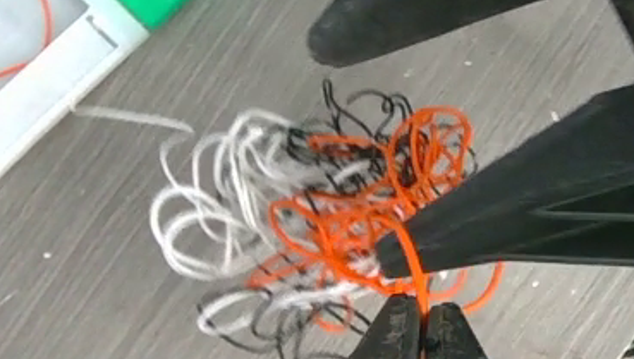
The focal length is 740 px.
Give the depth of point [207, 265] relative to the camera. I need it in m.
0.400 m
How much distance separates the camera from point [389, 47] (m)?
0.194 m
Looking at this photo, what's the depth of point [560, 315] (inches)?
15.9 in
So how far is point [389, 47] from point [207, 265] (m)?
0.234 m
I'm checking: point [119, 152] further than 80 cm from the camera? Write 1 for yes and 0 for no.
0
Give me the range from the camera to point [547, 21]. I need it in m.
0.404 m
